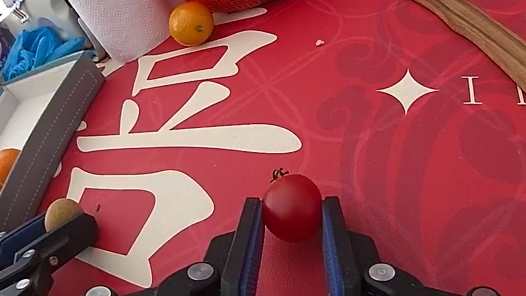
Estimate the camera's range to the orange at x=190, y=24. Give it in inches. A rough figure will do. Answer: 9 in
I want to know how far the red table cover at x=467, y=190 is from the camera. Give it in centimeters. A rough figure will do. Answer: 12 cm
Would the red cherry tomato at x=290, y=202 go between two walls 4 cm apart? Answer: yes
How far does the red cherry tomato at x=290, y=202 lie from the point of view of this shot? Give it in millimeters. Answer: 114 mm
